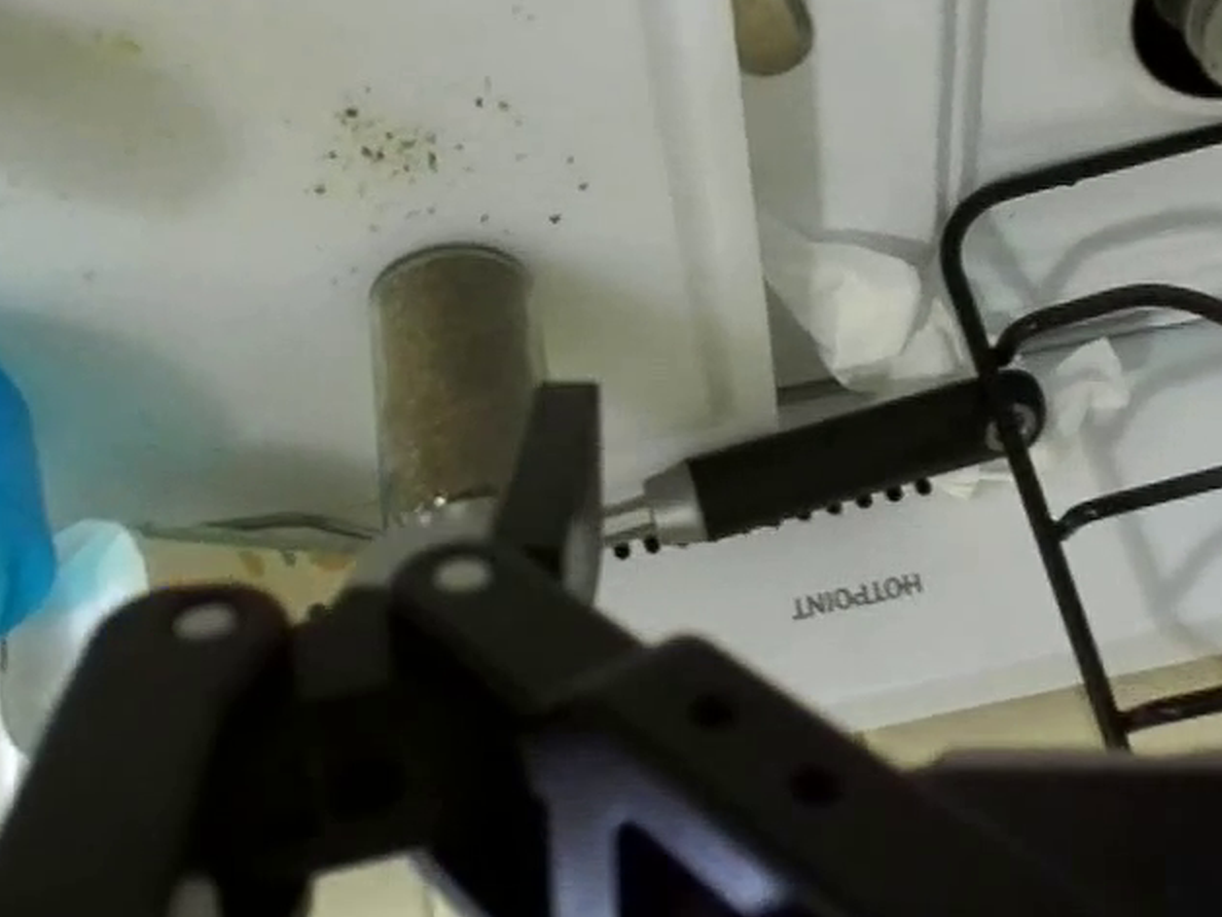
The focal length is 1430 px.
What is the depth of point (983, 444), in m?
0.457
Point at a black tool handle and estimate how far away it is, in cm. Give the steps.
Location: (824, 466)
Opposite edges: (699, 505), (989, 421)
Apparent size = sqrt((989 - 699)^2 + (505 - 421)^2) = 302 px
Physical size: about 9.6 cm
Distance from the camera = focal length * physical size / apparent size = 1430 * 9.6 / 302 = 45.5 cm
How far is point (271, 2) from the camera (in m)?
0.295
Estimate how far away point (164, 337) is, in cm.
36.8
